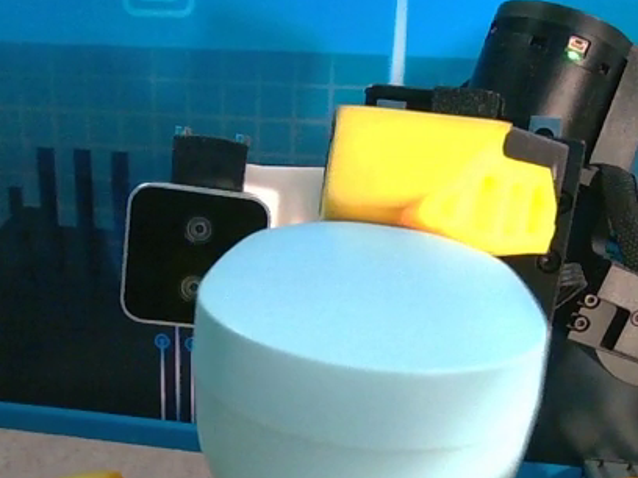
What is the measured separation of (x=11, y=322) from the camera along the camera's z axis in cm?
73.2

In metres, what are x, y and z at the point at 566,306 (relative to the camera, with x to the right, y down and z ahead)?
(0.097, 0.027, 0.230)

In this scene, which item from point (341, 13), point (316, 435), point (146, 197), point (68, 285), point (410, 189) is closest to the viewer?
point (316, 435)

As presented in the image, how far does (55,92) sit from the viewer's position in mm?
676

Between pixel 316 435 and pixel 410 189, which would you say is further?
pixel 410 189

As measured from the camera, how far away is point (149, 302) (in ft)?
0.61

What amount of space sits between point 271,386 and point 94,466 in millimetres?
603

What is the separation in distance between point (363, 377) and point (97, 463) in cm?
61.4

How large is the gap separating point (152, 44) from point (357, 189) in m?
0.60

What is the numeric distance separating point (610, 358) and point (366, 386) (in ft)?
0.67

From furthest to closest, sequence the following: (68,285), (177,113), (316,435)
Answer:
(68,285) > (177,113) > (316,435)

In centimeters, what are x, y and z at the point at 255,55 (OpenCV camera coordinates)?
(-6.2, -18.2, 62.9)

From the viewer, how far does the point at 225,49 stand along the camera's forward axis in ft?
2.08

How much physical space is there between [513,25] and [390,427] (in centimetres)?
20.8

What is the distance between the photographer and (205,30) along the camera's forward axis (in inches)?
25.02

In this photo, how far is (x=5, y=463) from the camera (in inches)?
23.45

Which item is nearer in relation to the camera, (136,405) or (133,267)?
(133,267)

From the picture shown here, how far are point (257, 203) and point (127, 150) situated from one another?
526 mm

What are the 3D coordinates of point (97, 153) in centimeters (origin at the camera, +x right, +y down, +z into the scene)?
(-23.6, -9.0, 67.8)

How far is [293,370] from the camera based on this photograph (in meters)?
0.07

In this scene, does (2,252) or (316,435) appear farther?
(2,252)

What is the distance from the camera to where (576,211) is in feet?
0.81

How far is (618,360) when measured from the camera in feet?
0.76
